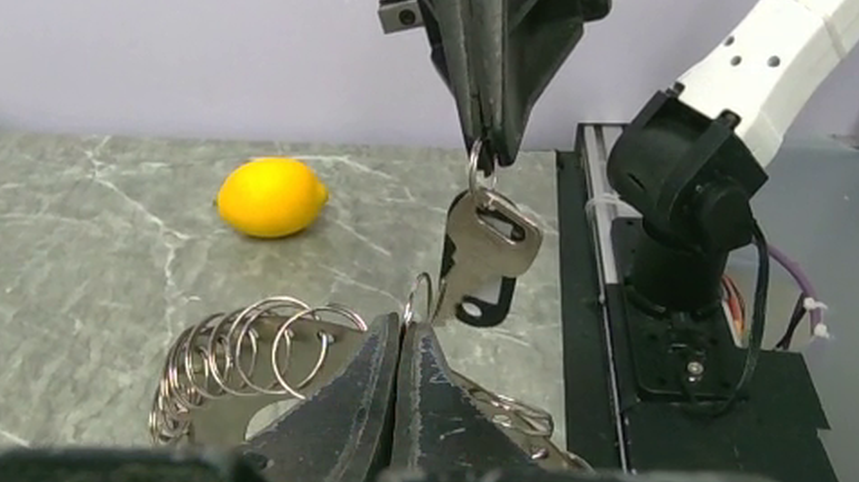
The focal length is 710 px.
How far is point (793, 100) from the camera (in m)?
0.418
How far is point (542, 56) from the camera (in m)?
0.213
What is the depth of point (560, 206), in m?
0.641
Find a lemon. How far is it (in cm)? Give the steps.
Position in the image: (275, 195)
Edge pixels: (240, 229), (305, 164)
Size in pixels = sqrt((305 - 240)^2 + (229 - 164)^2) = 92 px
True size ≈ 7.6 cm
Depth = focal length * true size / size in pixels = 710 * 7.6 / 92 = 58.7 cm
